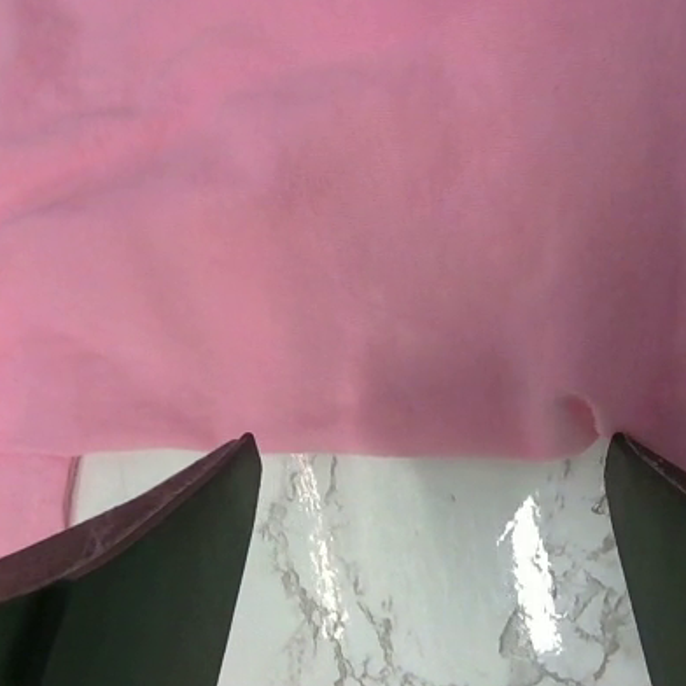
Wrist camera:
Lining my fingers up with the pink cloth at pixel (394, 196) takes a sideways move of 0.9 centimetres left.
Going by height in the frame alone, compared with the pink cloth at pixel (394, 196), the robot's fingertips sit lower.
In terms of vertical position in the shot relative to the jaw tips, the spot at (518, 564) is further down.
